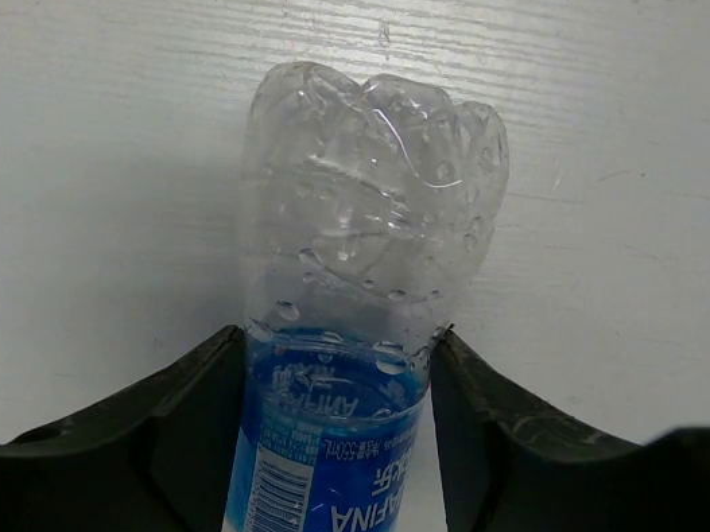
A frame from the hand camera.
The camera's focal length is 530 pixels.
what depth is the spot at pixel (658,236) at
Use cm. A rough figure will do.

18

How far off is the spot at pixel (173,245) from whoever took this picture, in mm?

173

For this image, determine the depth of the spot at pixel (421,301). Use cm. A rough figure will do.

16

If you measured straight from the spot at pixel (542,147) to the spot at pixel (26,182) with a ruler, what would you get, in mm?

165

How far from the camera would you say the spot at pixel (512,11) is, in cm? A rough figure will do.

16

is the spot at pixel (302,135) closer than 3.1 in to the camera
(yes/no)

no

